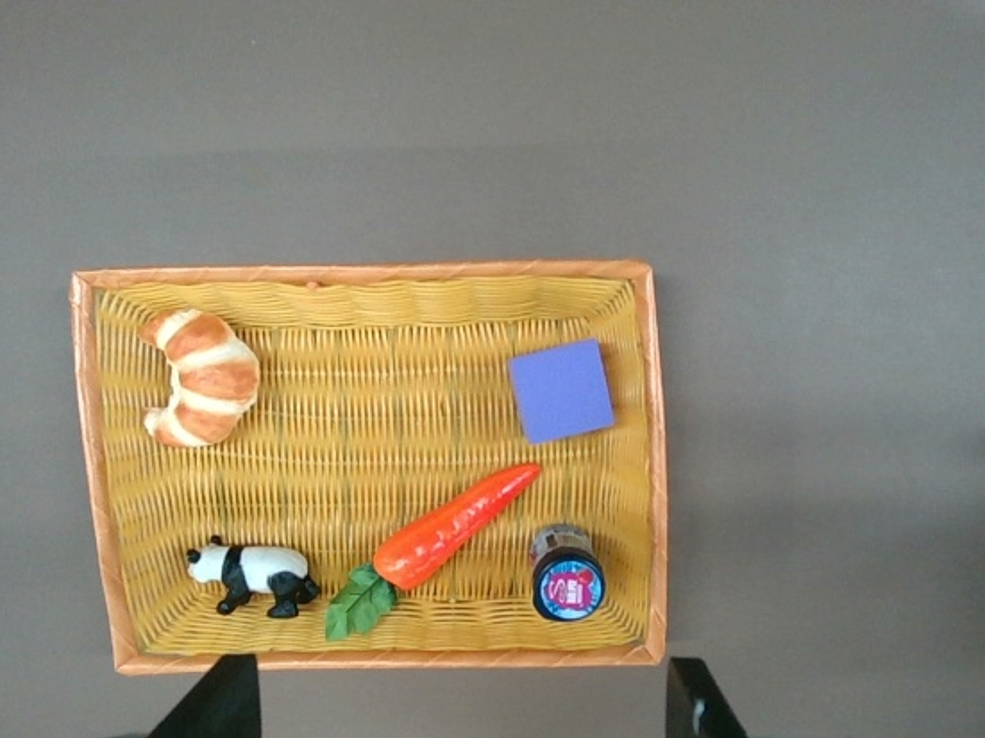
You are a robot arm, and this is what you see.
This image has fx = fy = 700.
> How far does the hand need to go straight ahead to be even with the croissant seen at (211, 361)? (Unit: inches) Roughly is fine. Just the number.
13
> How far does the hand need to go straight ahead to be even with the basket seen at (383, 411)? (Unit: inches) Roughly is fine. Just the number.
15
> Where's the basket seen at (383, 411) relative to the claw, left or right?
left
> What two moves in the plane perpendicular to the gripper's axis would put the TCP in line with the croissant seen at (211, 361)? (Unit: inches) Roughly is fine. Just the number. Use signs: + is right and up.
(-8, 3)
